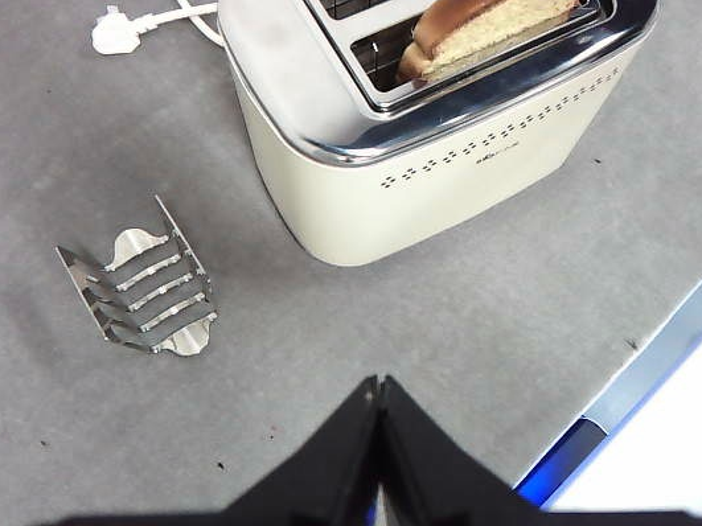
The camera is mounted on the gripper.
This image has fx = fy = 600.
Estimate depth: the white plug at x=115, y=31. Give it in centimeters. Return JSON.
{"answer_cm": 54.4}
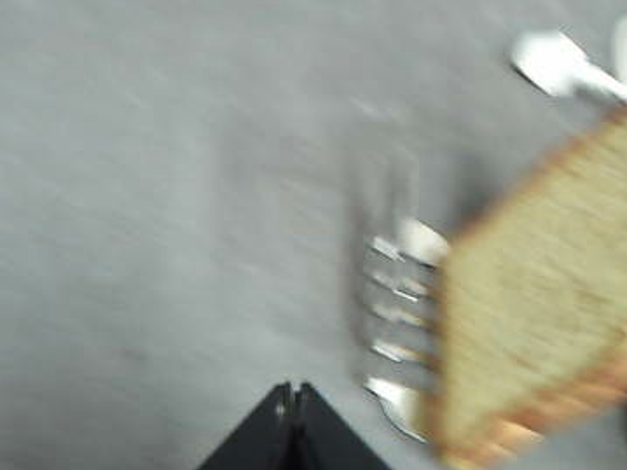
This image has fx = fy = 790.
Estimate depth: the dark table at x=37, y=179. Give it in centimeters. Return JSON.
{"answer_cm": 33.4}
